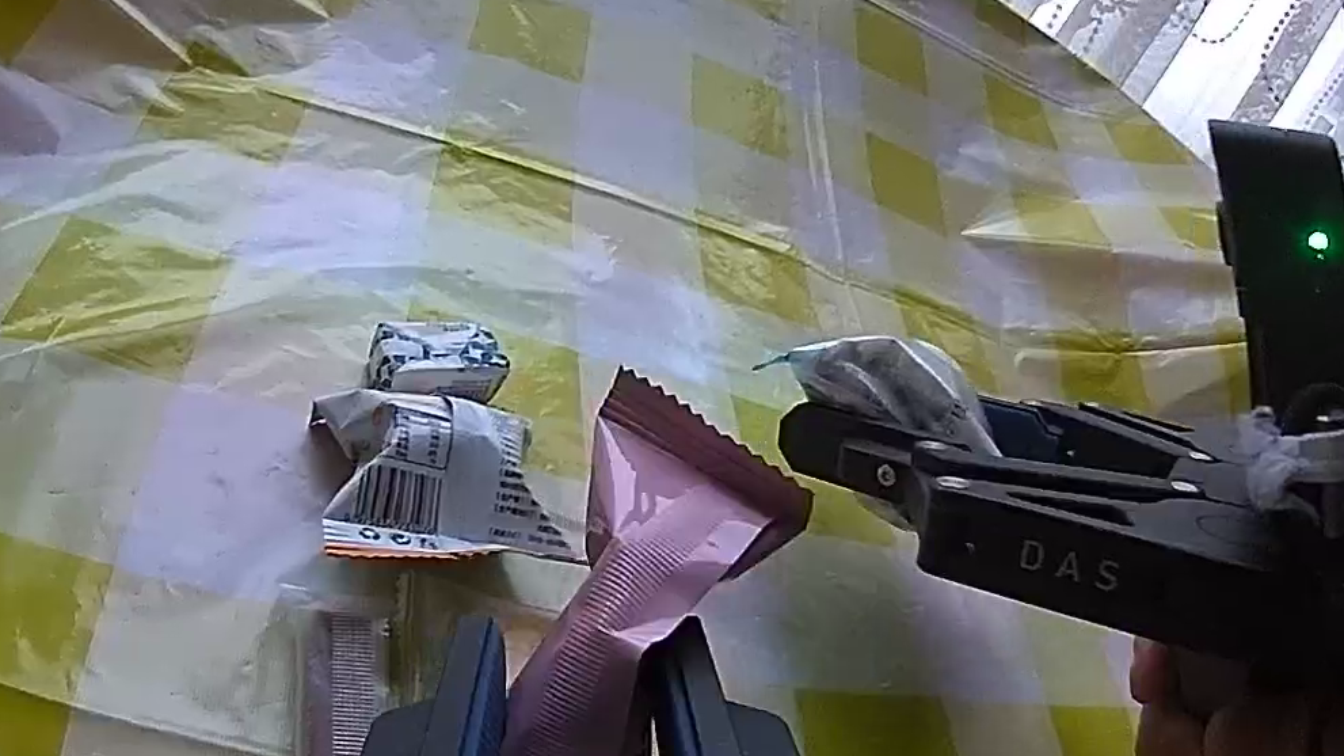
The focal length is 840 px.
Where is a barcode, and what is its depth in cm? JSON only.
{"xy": [402, 500], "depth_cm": 17.2}
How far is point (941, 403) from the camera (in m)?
0.197
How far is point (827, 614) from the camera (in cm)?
23.2
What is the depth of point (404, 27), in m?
0.342
